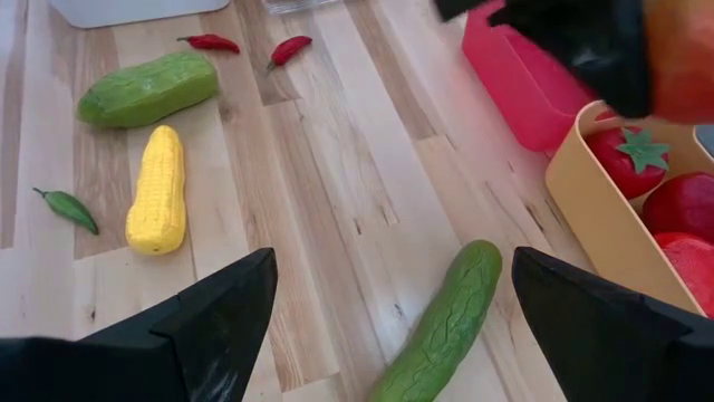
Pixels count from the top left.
To hide the part of the red basket at pixel (524, 78), which half of the photo should you cover, the right or left?
Answer:
Right
If you had to nudge the green cucumber into the gripper's reach, which direction, right or left, in the camera frame would you nudge it?
Answer:
Left
